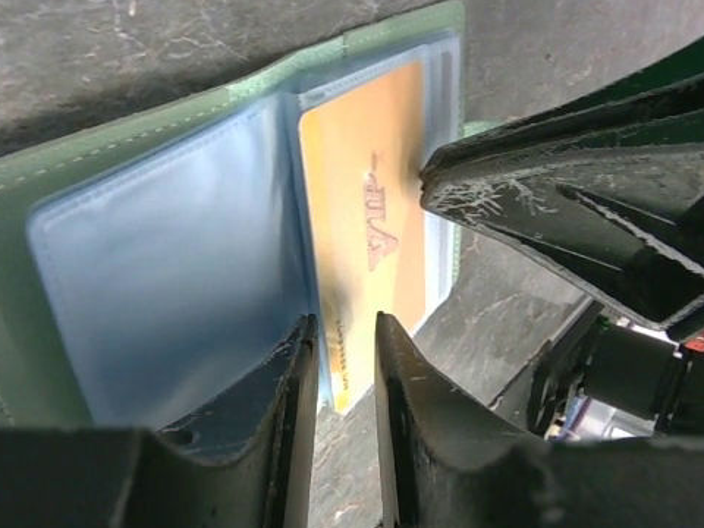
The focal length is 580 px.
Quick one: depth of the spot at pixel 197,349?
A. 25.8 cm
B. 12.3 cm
B.
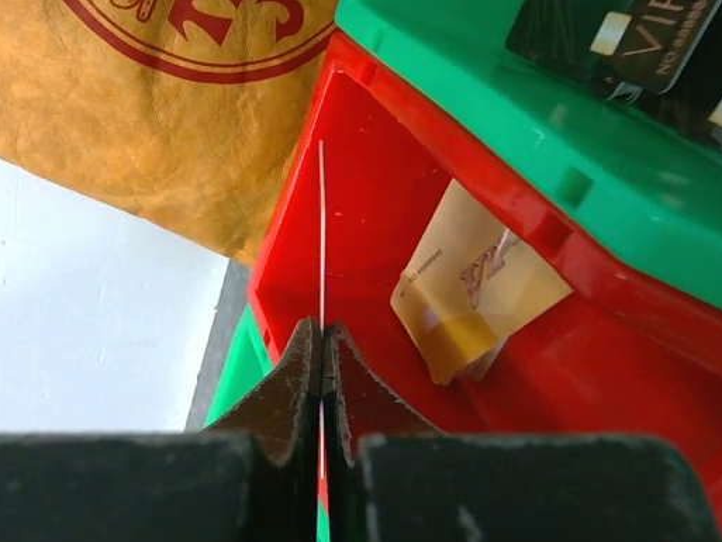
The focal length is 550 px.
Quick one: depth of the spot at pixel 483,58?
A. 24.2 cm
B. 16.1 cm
B.
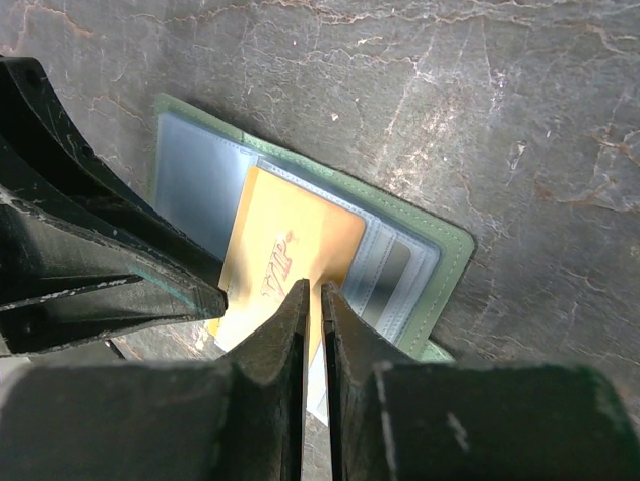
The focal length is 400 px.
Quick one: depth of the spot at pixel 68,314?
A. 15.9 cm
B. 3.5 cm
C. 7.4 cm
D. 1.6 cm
A.
